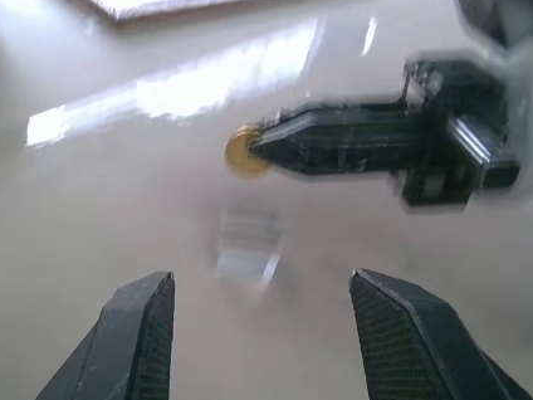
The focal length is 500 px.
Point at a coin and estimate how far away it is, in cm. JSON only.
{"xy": [245, 150], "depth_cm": 20.9}
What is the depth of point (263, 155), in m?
0.20
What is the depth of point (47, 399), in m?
0.07
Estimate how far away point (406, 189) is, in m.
0.21
